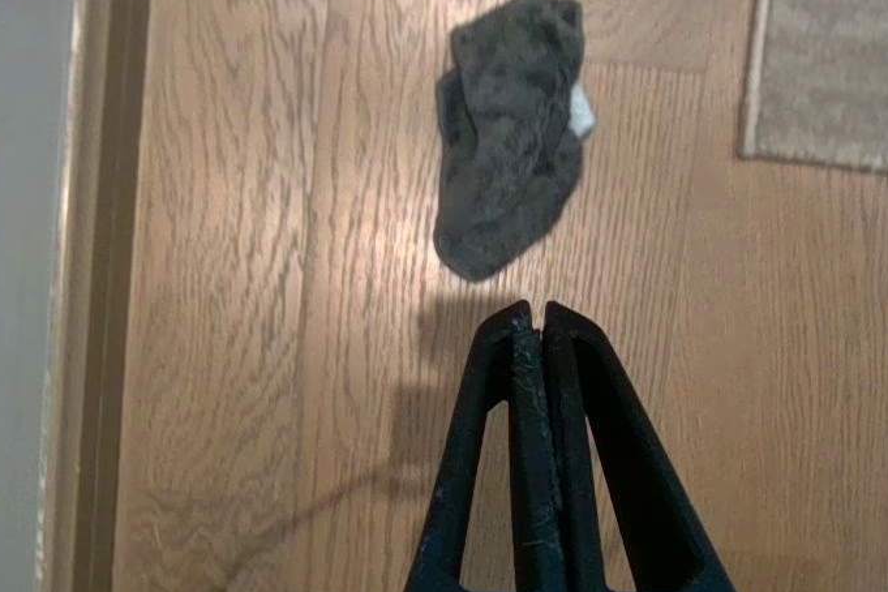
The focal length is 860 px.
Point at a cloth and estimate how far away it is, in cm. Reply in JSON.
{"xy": [507, 132], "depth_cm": 50.6}
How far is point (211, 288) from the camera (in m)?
0.576
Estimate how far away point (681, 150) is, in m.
0.573
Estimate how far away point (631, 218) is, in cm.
57.8
